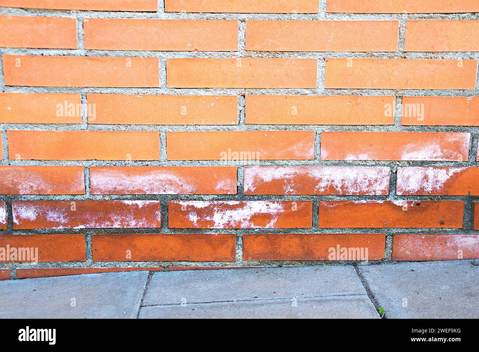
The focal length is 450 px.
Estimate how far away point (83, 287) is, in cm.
70.8
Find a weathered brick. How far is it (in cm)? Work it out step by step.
Location: (80, 71)
Edge pixels: (4, 69), (158, 72)
Size in pixels = √((158 − 4)² + (72 − 69)²) = 154 px
Physical size ≈ 24.2 cm
Distance = focal length × physical size / size in pixels = 450 × 24.2 / 154 = 70.7 cm
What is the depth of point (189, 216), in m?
0.74
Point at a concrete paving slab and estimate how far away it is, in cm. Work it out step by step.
Location: (270, 309)
Edge pixels: (140, 313), (373, 307)
Size in pixels = √((373 − 140)² + (313 − 307)²) = 233 px
Physical size ≈ 33.5 cm
Distance = focal length × physical size / size in pixels = 450 × 33.5 / 233 = 64.7 cm
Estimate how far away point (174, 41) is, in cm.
70.6
